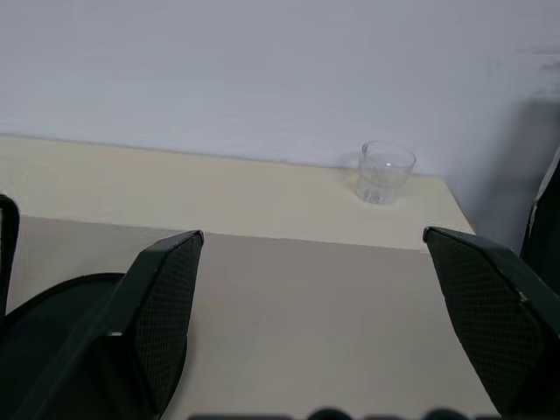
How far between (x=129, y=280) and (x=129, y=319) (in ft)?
0.037

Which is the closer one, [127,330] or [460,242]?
[127,330]

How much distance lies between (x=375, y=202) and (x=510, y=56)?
322 millimetres

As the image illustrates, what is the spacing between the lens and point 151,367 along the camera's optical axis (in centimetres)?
6.6

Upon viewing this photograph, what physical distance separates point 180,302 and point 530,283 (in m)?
0.077

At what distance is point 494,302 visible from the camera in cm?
7.1

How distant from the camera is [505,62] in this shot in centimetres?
56.3

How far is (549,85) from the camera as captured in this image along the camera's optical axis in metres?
0.589

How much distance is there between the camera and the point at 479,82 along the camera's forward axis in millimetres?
582

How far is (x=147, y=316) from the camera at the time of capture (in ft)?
0.213

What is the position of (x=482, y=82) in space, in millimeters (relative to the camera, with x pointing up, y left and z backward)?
(217, -354, -582)

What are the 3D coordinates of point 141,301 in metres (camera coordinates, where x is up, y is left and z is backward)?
(-0.017, 0.025, -0.064)

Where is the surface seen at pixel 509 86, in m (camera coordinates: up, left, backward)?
(0.213, -0.405, -0.588)

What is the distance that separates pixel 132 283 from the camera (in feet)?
0.225

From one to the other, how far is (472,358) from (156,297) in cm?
7.3

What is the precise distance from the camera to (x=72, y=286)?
13.33 inches

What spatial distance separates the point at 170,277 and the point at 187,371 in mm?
266

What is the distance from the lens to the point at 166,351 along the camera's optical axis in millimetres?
75
